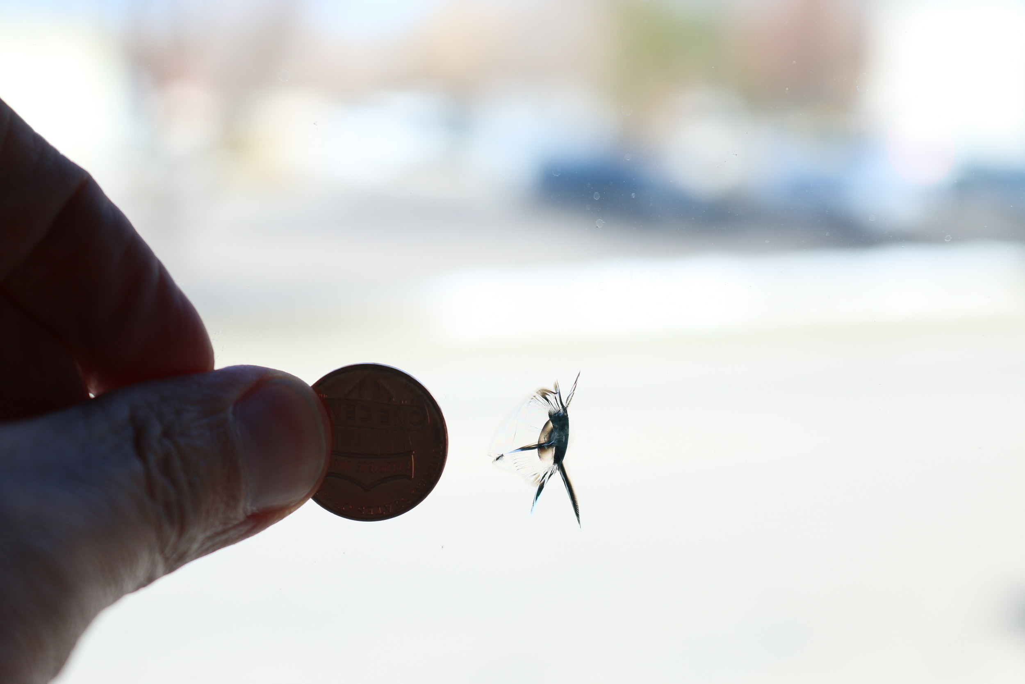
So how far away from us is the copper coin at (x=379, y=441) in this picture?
0.127 metres.
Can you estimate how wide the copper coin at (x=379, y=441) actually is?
0.019 metres.
